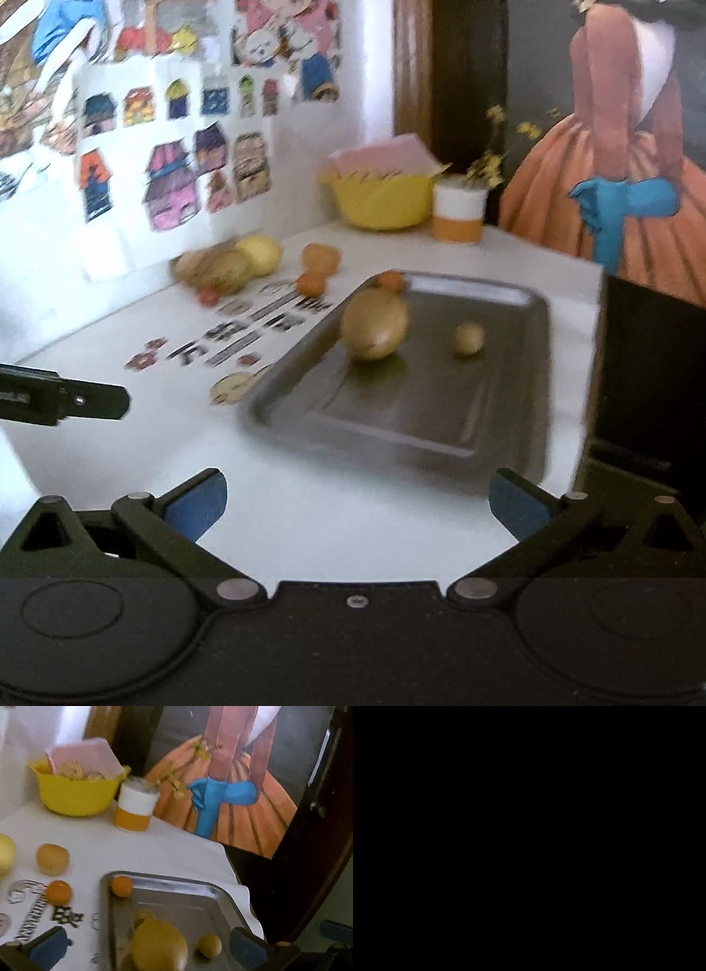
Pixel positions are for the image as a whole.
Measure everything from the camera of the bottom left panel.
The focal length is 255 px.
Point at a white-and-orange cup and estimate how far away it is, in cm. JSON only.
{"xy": [134, 807], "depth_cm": 50.6}
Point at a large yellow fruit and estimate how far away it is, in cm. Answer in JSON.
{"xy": [158, 949], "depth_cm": 22.5}
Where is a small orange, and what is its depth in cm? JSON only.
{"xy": [120, 886], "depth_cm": 33.6}
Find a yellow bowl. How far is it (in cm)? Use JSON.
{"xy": [78, 795], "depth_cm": 45.8}
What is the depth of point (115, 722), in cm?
55.2
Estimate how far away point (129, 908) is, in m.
0.328
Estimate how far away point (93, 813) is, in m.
0.520
